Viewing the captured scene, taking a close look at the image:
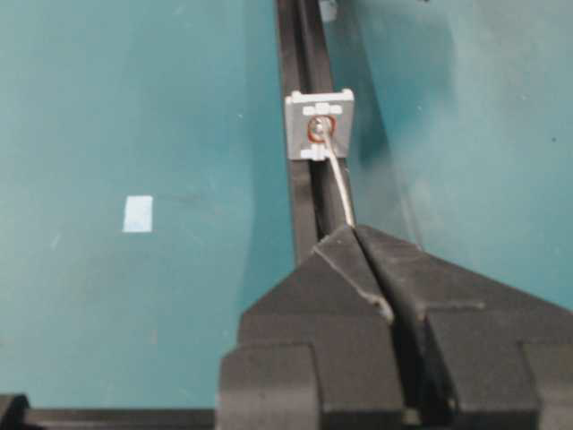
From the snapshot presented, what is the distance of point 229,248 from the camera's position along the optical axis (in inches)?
8.70

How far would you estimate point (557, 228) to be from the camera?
0.23 meters

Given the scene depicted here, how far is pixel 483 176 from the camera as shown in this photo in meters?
0.24

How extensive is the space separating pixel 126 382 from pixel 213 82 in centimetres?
14.8

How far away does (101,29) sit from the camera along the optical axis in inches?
11.83

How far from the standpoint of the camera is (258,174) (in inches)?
9.57

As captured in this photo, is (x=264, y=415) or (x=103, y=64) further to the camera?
(x=103, y=64)

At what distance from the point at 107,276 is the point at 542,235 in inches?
6.53

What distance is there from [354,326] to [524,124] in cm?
21.6

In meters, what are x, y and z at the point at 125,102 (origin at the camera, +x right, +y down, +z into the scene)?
(-0.072, -0.056, 0.268)

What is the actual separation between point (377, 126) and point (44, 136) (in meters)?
0.15

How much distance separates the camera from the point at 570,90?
0.28 m

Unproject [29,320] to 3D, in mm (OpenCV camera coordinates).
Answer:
(-89, 34, 203)

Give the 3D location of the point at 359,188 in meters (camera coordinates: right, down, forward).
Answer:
(0.031, -0.014, 0.239)

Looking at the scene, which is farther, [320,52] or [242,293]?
[320,52]

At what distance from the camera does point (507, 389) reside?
7.0cm

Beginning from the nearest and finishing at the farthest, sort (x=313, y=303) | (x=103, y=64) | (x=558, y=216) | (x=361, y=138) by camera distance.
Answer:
(x=313, y=303)
(x=558, y=216)
(x=361, y=138)
(x=103, y=64)

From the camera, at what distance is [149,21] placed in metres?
0.30

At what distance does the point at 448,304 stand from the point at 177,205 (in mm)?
161

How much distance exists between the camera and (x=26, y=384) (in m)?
0.19

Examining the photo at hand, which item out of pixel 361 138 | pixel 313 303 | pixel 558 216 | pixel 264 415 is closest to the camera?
pixel 264 415

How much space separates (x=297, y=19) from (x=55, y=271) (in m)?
0.14

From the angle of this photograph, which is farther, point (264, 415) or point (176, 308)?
point (176, 308)
